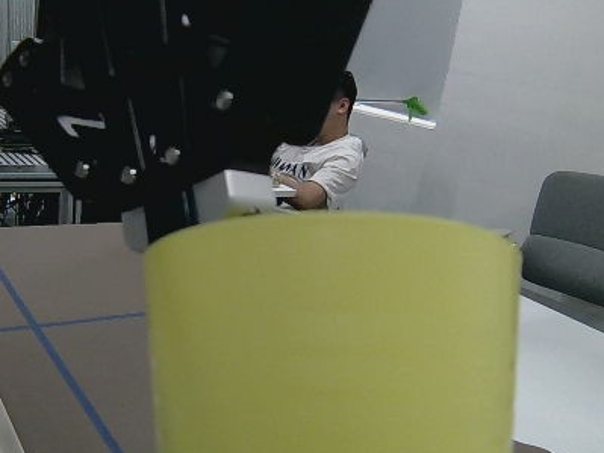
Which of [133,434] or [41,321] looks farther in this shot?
[41,321]

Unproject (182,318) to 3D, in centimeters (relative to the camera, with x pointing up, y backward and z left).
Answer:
(-1.8, -13.6, 2.4)

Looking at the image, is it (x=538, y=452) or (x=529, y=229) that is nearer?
(x=538, y=452)

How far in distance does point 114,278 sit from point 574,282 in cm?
196.9

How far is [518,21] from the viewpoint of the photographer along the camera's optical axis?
2.96 m

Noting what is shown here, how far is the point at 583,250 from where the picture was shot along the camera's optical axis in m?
2.56

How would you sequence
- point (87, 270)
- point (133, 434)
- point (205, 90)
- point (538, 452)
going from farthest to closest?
point (87, 270)
point (538, 452)
point (133, 434)
point (205, 90)

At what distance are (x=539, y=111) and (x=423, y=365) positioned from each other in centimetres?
295.2

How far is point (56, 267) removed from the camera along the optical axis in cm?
103.1

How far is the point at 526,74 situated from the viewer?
115.44 inches

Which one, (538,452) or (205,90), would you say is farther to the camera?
(538,452)

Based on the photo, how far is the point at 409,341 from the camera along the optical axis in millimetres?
125

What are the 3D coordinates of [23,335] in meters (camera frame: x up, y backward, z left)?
(-0.129, -0.806, 0.332)

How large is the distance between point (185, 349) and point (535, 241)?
8.828ft

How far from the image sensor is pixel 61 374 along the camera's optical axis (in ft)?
2.40

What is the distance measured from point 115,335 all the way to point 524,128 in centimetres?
243.1

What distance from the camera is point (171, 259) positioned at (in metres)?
0.14

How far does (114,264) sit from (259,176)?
93.6cm

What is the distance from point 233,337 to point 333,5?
9.2 centimetres

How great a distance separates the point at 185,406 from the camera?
13.4 centimetres

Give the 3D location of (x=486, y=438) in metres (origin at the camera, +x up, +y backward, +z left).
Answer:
(-0.038, -0.125, -0.033)

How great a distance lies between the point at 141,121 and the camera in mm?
199

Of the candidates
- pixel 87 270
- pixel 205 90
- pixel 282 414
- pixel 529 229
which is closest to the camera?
pixel 282 414
